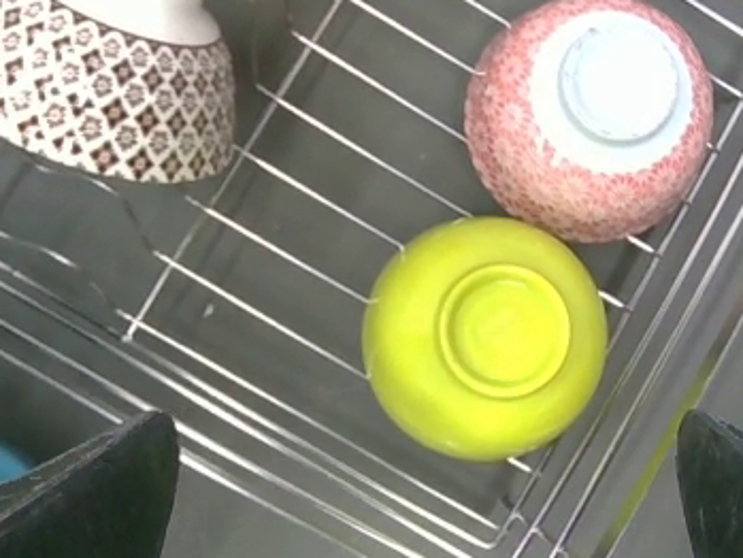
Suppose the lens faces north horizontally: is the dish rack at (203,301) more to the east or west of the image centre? west
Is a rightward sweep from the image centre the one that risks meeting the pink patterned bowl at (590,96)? yes
